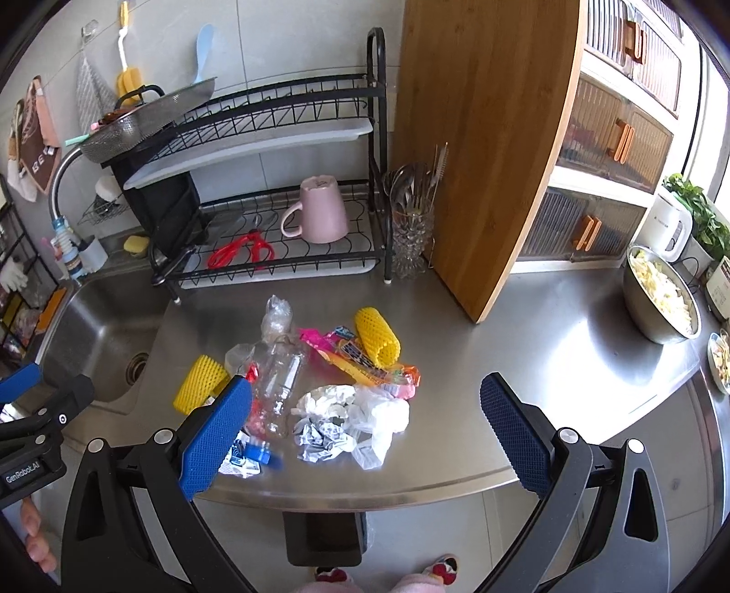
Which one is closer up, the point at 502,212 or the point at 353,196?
The closer one is the point at 502,212.
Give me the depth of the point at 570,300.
0.432 meters, roughly.
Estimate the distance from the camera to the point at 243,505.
Maybe 0.243 meters.
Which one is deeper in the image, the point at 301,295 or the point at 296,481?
My answer is the point at 301,295.
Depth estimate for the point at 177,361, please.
About 0.372 meters from the camera.
